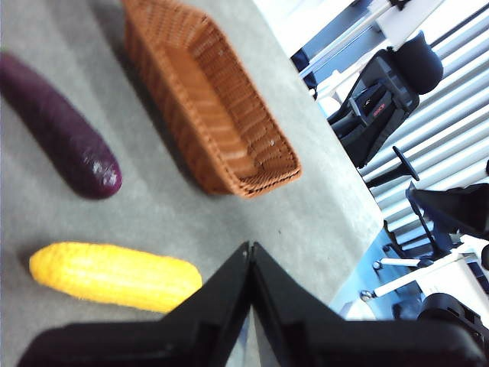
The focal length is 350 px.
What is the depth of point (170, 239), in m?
0.34
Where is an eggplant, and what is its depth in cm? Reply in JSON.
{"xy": [75, 148], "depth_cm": 27.8}
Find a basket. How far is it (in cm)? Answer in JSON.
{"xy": [237, 152], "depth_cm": 50.9}
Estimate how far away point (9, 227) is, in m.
0.25
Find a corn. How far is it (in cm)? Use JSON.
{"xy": [104, 273], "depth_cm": 24.1}
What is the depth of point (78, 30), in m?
0.41
